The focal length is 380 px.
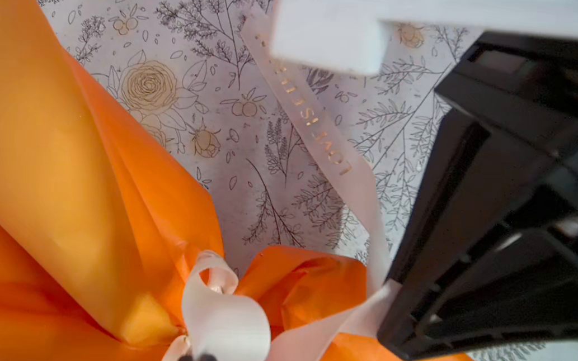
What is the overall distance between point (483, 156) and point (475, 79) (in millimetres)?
33

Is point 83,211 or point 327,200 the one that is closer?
point 83,211

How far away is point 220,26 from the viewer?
270 millimetres

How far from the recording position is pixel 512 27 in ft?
0.303

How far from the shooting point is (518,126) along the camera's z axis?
4.54 inches

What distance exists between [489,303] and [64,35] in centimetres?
28.0

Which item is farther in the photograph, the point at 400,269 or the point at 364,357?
the point at 364,357

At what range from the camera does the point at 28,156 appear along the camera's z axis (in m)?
0.126

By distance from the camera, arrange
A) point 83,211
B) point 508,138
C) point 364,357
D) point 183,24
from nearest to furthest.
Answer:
point 508,138, point 83,211, point 364,357, point 183,24

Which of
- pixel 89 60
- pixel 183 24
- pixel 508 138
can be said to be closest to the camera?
pixel 508 138

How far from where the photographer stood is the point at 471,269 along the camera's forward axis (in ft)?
0.410

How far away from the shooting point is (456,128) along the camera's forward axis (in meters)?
0.139

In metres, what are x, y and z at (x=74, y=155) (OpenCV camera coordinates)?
(-0.081, -0.009, 0.127)

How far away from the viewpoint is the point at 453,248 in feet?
0.409

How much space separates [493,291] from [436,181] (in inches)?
1.62

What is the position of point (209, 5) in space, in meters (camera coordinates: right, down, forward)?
(-0.061, -0.125, 0.272)

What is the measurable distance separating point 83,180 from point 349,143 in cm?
17.9

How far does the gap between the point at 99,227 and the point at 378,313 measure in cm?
11.0

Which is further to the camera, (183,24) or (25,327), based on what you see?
(183,24)

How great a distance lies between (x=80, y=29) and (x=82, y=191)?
0.554 ft

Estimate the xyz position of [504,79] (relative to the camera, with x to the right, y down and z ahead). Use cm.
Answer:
(6.3, -3.0, 13.2)

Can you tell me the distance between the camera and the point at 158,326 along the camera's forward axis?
160mm

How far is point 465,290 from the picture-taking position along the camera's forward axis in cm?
15.3
